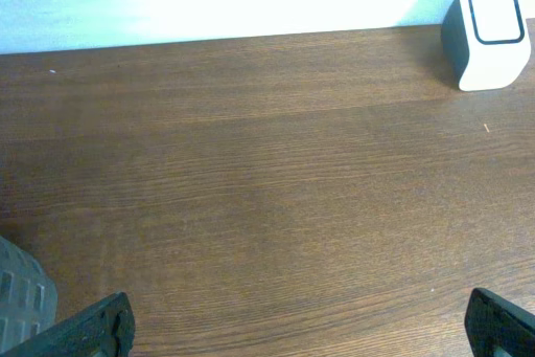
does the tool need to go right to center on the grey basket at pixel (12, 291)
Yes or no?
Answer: No.
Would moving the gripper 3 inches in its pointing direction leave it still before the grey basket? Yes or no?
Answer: Yes.
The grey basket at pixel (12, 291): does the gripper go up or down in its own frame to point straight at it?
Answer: Down.
